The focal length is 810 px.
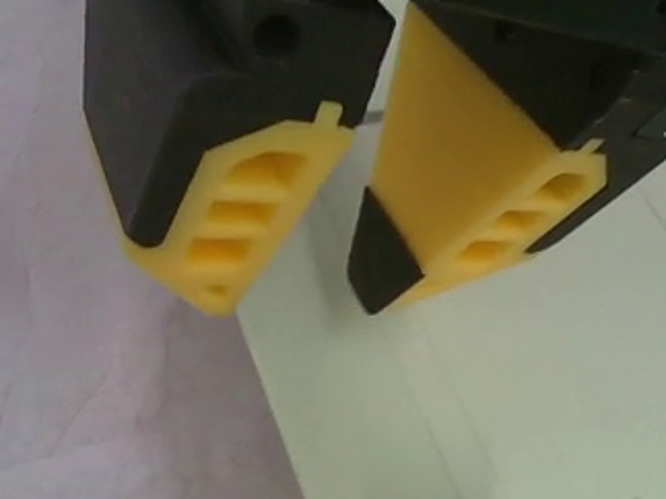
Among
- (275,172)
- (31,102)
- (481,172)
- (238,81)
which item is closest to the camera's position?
(238,81)

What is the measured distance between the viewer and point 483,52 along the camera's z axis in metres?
0.146

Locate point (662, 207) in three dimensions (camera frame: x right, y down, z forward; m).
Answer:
(0.103, -0.013, 0.243)

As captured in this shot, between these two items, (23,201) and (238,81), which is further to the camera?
(23,201)

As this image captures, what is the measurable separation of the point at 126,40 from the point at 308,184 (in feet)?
0.105

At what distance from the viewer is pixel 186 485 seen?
0.205 meters

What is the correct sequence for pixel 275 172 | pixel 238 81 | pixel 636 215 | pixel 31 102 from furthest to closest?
pixel 31 102, pixel 636 215, pixel 275 172, pixel 238 81

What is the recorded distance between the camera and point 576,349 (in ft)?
0.716

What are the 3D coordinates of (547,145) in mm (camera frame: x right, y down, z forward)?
(36, -17, 132)

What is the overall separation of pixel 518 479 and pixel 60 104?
0.616ft

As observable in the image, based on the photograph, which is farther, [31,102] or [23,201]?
[31,102]

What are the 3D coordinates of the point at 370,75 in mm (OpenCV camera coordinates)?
(5, -22, 105)

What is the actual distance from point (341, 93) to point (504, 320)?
0.440 ft

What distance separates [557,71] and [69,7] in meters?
0.222

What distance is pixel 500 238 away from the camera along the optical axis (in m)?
0.154

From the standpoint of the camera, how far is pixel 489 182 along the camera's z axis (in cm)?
14.4

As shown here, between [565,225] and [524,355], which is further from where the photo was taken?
[524,355]

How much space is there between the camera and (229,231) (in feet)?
0.416

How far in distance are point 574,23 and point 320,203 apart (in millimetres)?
143

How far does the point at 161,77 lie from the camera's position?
0.338 ft

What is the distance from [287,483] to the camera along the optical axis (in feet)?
0.668

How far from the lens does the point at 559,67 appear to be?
13.0 cm

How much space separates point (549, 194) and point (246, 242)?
0.055 meters
